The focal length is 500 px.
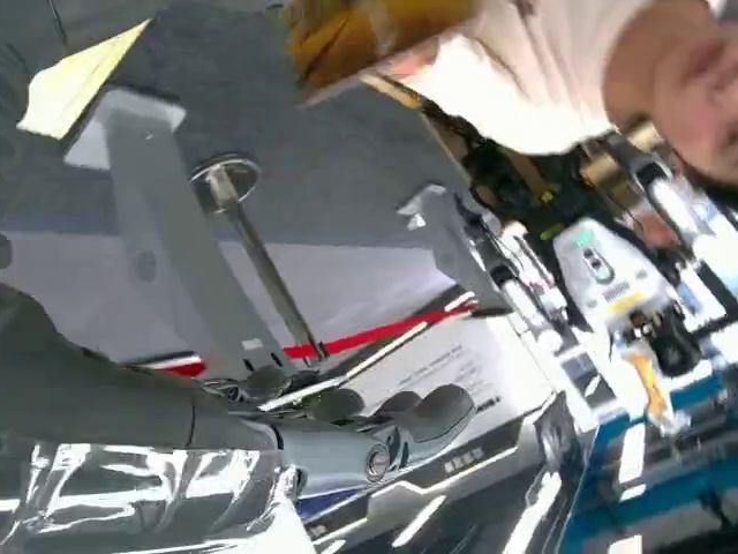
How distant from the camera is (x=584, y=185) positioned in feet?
6.22

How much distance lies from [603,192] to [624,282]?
359mm

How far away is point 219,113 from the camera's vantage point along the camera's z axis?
1819 mm

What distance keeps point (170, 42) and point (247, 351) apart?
37.22 inches

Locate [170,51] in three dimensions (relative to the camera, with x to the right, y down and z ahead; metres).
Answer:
(-0.605, -0.685, 1.487)

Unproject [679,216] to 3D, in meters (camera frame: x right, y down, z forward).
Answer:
(1.068, -0.208, 1.751)

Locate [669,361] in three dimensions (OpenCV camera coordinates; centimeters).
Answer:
(106.0, 30.0, 179.4)

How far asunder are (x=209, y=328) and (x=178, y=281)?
0.17m

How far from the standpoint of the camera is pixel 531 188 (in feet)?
6.51

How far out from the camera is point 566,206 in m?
1.91

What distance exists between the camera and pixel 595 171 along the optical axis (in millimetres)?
1879

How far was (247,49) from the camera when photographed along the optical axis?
163.4 centimetres

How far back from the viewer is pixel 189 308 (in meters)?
1.35

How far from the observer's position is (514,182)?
2.02m

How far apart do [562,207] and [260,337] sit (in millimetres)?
1241

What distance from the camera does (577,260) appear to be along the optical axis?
1.80 metres
